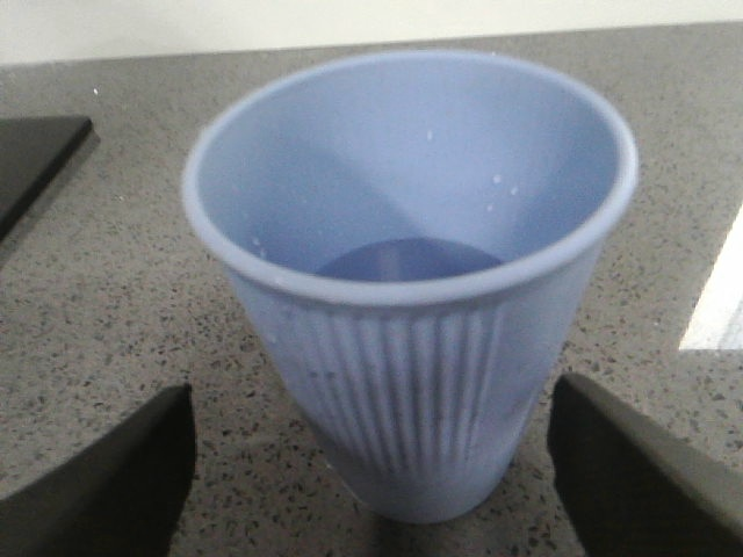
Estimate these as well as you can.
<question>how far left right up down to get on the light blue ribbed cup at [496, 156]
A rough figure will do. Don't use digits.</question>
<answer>Three centimetres to the right and five centimetres up.</answer>
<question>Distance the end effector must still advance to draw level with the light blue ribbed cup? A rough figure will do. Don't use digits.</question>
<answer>Four centimetres.</answer>
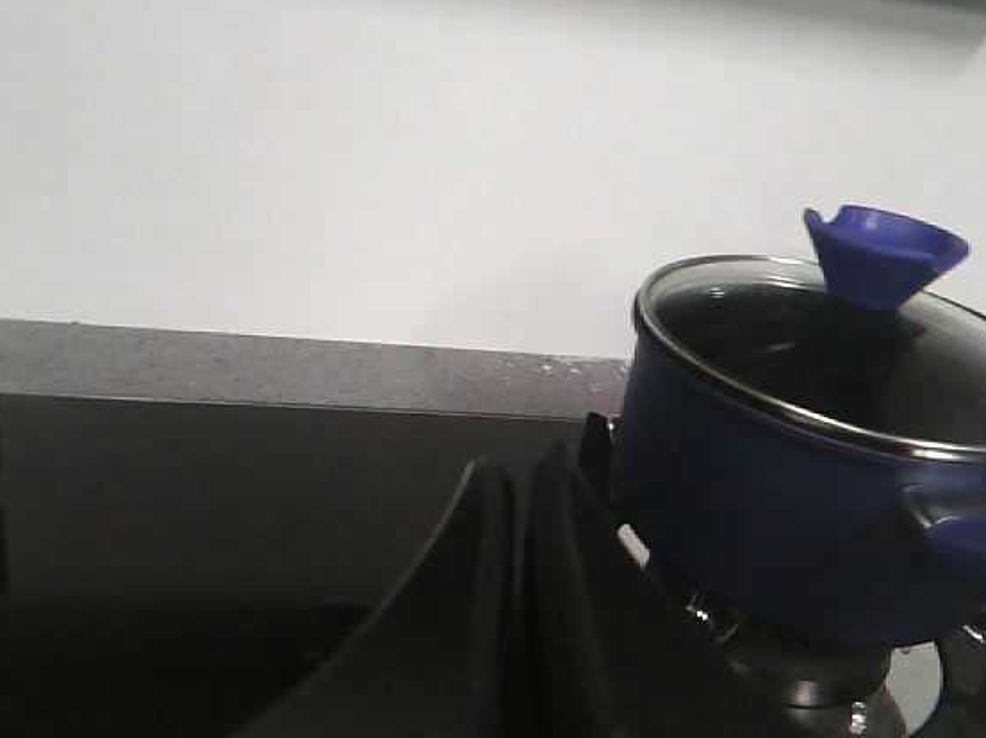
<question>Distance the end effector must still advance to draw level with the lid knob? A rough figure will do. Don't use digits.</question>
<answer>Nineteen centimetres.</answer>
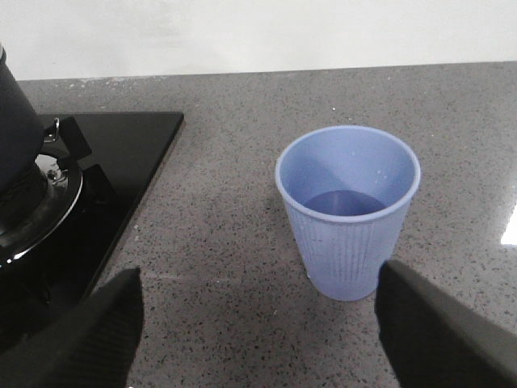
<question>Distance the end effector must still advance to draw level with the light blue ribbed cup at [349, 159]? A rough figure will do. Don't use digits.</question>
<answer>Sixteen centimetres.</answer>
